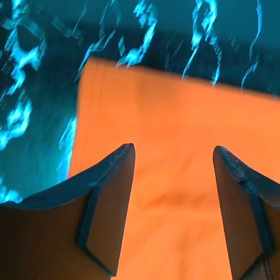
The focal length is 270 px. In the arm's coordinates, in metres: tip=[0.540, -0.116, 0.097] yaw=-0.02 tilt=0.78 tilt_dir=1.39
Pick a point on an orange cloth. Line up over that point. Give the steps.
Orange cloth: at (231, 136)
Spot straight below the gripper: (159, 131)
Offset right in the picture ≈ 0.065 m
Offset up in the picture ≈ -0.006 m
Picture right, in the arm's axes = (cos(yaw), sin(yaw)) = (cos(-0.02), sin(-0.02)) = (1.000, -0.020)
Picture up, in the arm's axes = (-sin(yaw), cos(yaw)) = (0.020, 1.000)
Move = offset right × picture right + offset up × picture up = 0.065 × (1.000, -0.020) + (-0.006) × (0.020, 1.000) = (0.065, -0.007) m
New position = tip + move = (0.540, -0.116) + (0.065, -0.007) = (0.605, -0.123) m
Length of the move = √(0.065² + (-0.007)²) = 0.065 m
Lined up to begin with (within 0.02 m)? 0.065 ≥ 0.02, so no
